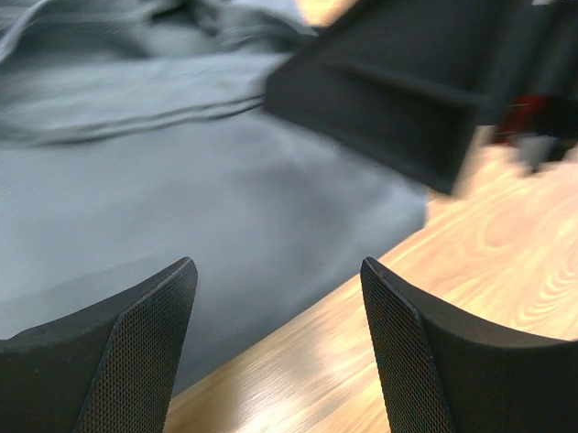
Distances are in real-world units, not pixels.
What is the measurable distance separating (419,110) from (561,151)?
3.9 cm

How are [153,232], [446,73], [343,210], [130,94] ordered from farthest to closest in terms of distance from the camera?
[343,210] → [130,94] → [153,232] → [446,73]

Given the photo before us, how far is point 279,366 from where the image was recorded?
0.179 meters

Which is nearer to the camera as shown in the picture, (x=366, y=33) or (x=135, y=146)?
(x=366, y=33)

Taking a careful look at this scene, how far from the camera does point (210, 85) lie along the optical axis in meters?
0.221

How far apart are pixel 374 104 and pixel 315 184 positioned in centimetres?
13.0

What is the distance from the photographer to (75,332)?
0.075 m

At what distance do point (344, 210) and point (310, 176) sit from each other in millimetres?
32

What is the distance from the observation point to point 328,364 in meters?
0.192

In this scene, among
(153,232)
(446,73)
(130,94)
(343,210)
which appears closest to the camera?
(446,73)

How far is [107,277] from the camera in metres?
0.155

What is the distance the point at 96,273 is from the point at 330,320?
0.401 feet

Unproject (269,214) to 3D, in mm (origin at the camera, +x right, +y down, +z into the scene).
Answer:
(-11, -1, 208)

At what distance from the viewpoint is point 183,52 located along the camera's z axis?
22.0 cm

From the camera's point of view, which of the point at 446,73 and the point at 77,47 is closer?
the point at 446,73

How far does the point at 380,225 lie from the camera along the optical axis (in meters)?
0.250

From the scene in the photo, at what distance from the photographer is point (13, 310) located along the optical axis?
135 mm

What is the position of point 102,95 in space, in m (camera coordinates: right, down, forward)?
(-0.096, -0.062, 0.184)

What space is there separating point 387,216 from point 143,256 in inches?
6.55

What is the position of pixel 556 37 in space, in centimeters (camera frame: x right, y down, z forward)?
(7.0, -4.7, 9.3)

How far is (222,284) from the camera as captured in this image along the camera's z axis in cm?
17.9

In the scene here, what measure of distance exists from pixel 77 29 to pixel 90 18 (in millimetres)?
11

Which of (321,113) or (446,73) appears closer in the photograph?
(446,73)
